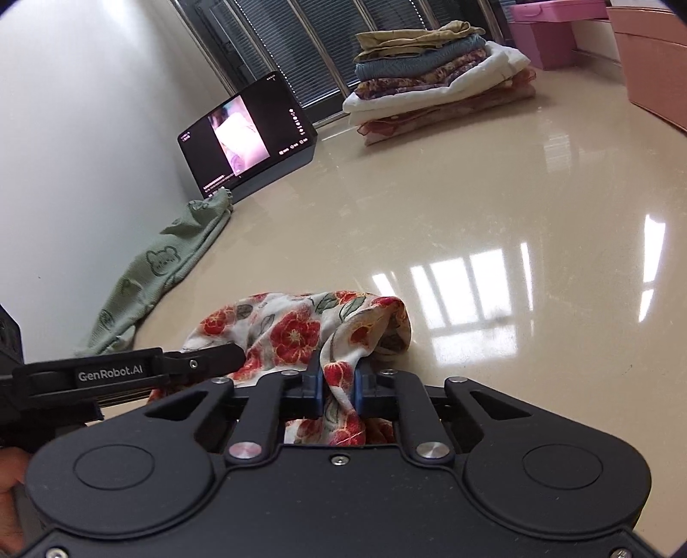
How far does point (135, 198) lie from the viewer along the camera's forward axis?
1.846 feet

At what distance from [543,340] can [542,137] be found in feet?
0.775

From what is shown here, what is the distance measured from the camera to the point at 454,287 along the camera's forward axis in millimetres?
183

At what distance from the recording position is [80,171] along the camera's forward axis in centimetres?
44.3

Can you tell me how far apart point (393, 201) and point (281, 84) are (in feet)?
1.543

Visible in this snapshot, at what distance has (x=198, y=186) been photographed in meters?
0.675

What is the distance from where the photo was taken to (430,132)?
1.242 feet

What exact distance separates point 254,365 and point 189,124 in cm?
80.5

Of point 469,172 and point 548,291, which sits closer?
point 548,291

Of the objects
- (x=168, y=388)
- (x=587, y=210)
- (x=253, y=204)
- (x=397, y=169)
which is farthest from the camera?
(x=253, y=204)

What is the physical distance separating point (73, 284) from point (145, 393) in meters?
0.467

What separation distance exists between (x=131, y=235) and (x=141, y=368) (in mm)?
545

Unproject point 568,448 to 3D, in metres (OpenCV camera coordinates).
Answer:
(0.047, 0.035, 0.046)

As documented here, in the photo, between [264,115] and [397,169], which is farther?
[264,115]

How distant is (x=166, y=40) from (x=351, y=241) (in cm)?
92.0

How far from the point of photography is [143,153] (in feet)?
1.923

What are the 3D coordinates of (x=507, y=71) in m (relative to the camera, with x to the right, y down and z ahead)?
(0.217, -0.268, 0.304)

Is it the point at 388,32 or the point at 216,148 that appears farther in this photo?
the point at 216,148

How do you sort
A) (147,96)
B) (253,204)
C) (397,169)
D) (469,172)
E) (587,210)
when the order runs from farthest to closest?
(147,96)
(253,204)
(397,169)
(469,172)
(587,210)

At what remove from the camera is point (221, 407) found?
7.4 centimetres

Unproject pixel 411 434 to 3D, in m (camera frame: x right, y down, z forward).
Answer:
(0.015, 0.032, 0.060)

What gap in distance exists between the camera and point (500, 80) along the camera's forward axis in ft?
1.039

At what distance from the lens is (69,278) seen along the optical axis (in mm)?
413
